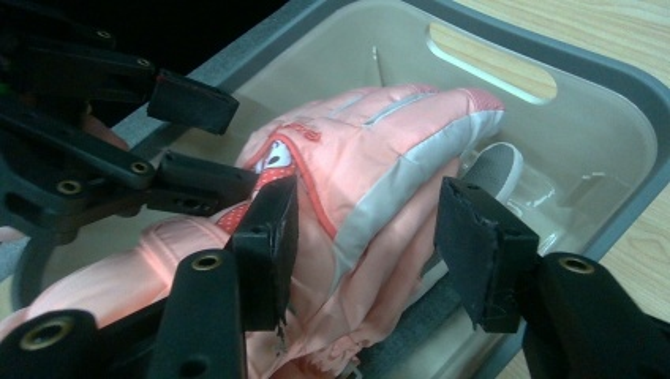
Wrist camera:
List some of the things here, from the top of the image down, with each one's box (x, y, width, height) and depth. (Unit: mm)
beige plastic basket: [44, 0, 626, 377], 165 mm
gray white slipper: [406, 142, 117, 164], 176 mm

